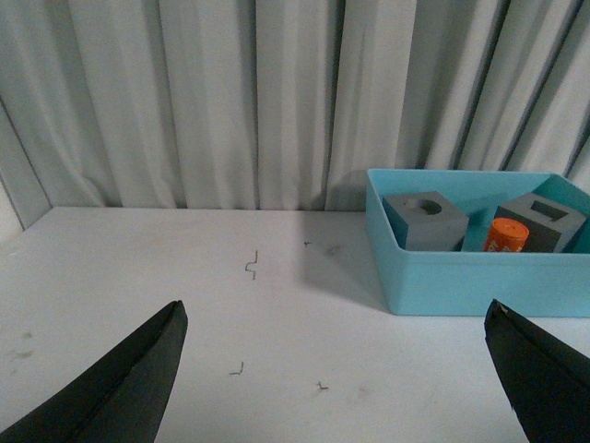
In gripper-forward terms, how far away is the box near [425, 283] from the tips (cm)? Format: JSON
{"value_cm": 25.7}

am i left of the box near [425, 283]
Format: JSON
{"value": true}

